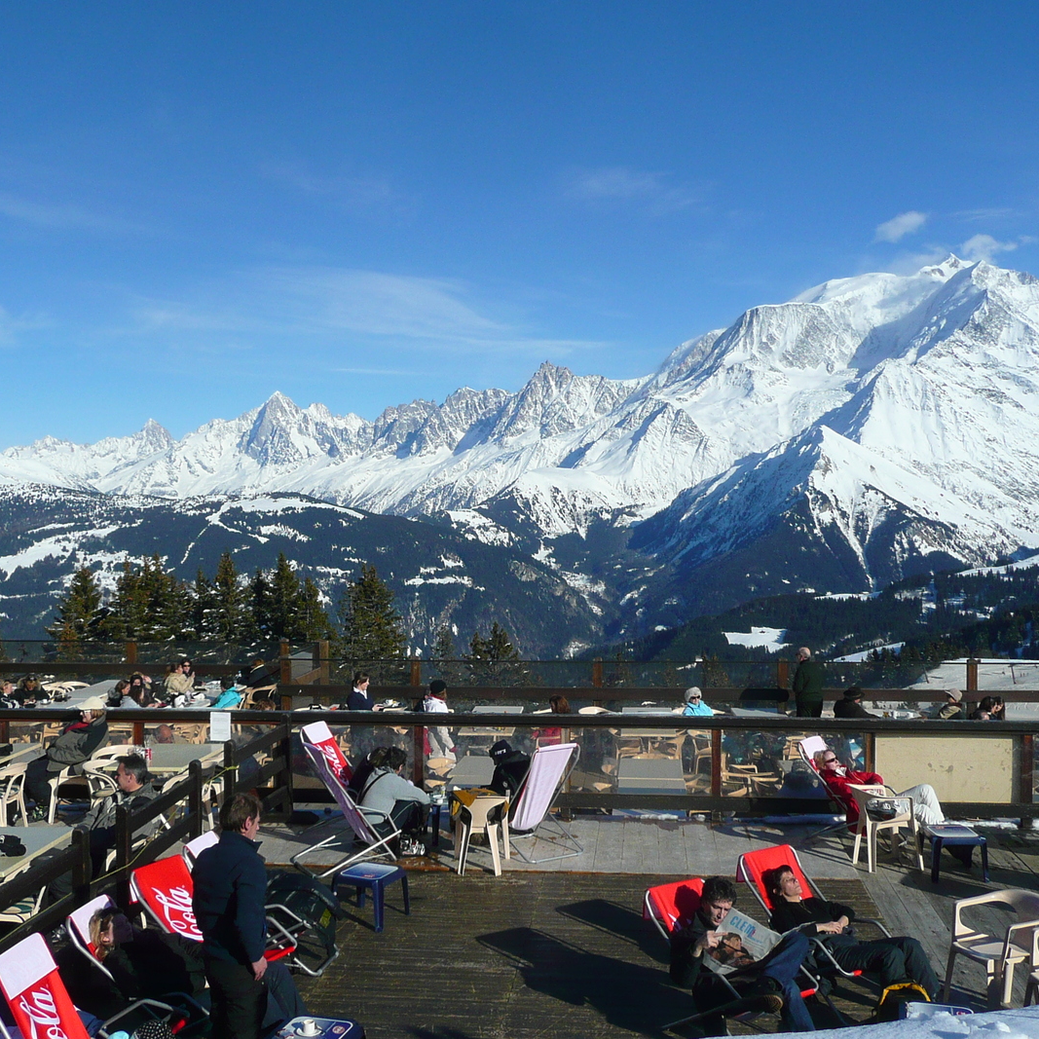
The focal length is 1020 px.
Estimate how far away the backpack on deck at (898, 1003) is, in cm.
546.5
